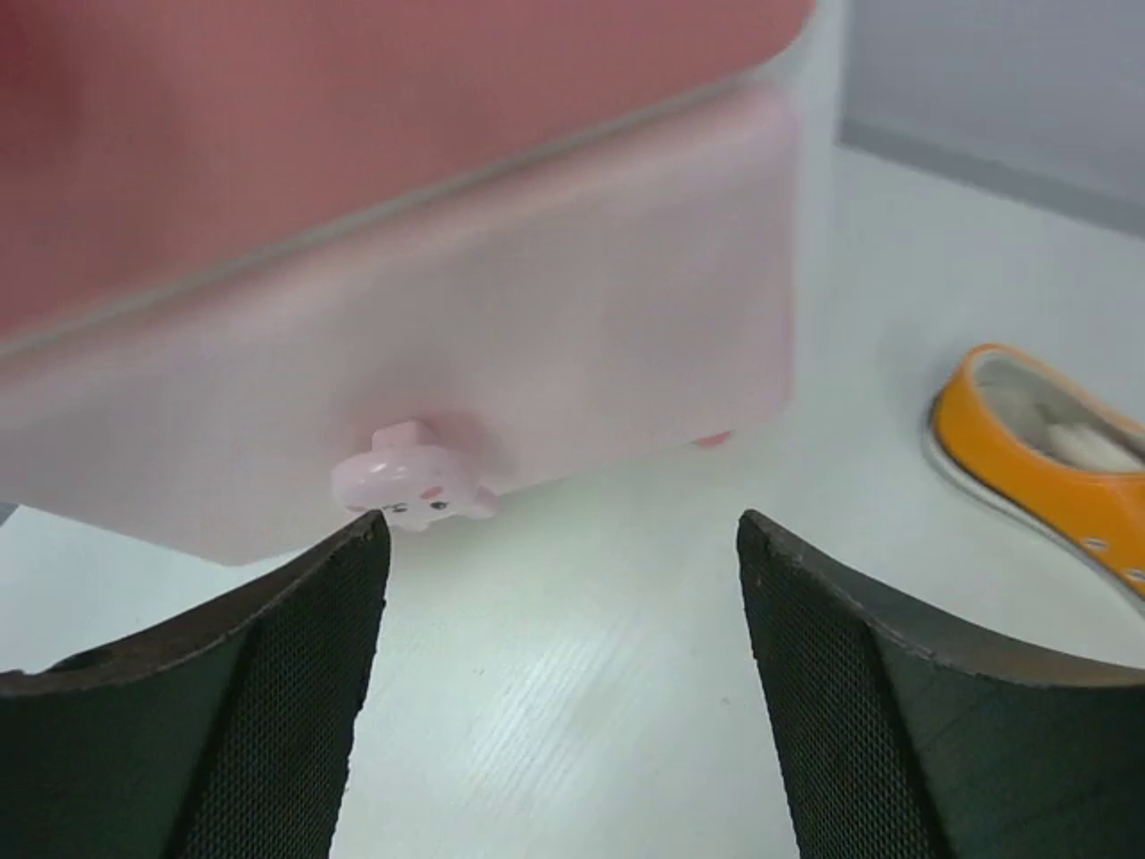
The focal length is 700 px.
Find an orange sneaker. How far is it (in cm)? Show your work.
Location: (1015, 433)
Edges: (1025, 521), (1097, 403)
Span in the image = sqrt((1097 - 1025)^2 + (521 - 403)^2) = 138 px
Actual span ≈ 6.4 cm
Distance = focal length * actual span / span in the image = 700 * 6.4 / 138 = 32.5 cm
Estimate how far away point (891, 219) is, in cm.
45.4
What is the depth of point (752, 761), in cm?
35.6
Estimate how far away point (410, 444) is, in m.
0.260
